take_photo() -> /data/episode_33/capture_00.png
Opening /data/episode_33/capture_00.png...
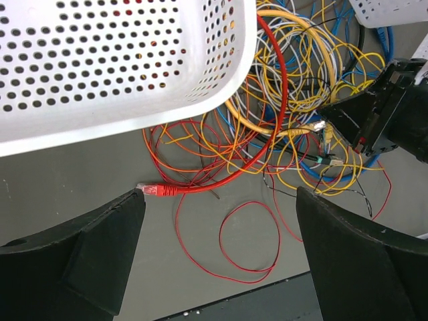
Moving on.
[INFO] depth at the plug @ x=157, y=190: 28.8 cm
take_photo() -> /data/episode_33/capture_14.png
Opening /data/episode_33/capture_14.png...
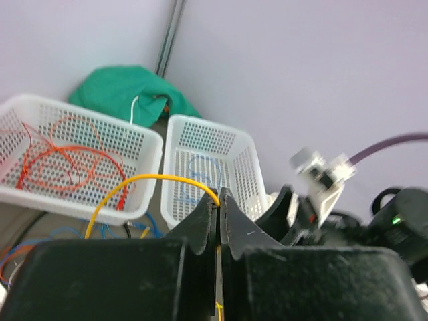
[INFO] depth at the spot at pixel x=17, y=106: 57.9 cm
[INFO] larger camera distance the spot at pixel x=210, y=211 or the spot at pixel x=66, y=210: The spot at pixel x=66, y=210
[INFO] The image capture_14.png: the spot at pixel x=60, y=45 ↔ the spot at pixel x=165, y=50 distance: 33.5 cm
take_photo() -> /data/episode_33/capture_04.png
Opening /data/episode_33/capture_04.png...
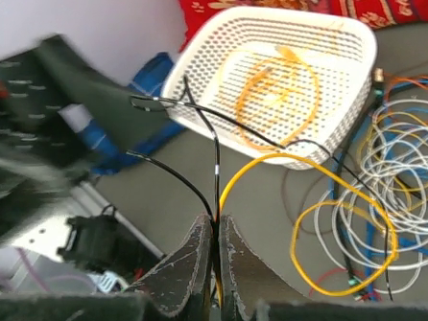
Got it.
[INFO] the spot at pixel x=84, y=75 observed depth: 26.8 cm
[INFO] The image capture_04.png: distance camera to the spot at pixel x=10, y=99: 25.6 cm
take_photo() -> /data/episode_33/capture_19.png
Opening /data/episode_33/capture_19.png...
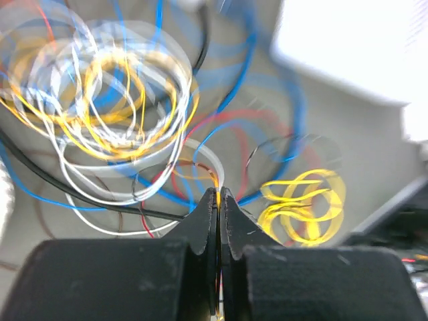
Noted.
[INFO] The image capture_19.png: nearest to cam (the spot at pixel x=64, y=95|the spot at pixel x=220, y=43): The spot at pixel x=64, y=95
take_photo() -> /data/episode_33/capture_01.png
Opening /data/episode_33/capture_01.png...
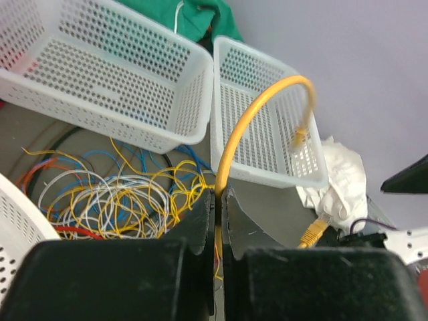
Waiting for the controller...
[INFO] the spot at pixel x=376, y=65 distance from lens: 60.1 cm
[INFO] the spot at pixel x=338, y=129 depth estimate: 72.5 cm
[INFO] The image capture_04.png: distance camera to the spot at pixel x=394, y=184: 47.7 cm
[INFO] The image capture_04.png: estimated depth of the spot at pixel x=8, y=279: 85.9 cm
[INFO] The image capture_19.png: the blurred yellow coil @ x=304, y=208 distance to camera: 33.4 cm
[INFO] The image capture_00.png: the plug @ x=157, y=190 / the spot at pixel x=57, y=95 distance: 13.5 cm
